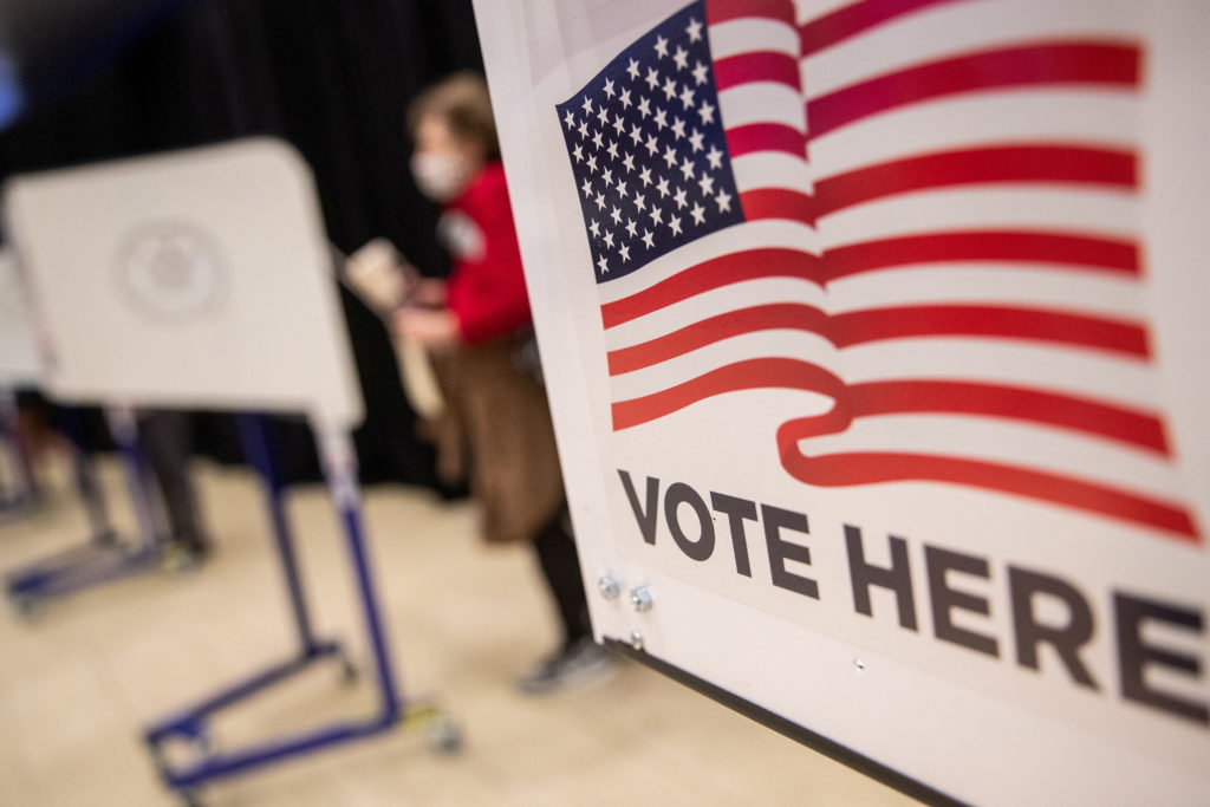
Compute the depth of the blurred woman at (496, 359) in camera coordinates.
around 3.19 m
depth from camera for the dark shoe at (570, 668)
around 3.39 m
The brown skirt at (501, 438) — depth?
around 3.20 m
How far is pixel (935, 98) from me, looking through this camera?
around 1.42 m
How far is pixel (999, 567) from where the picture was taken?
around 1.46 m
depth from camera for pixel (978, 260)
around 1.43 m
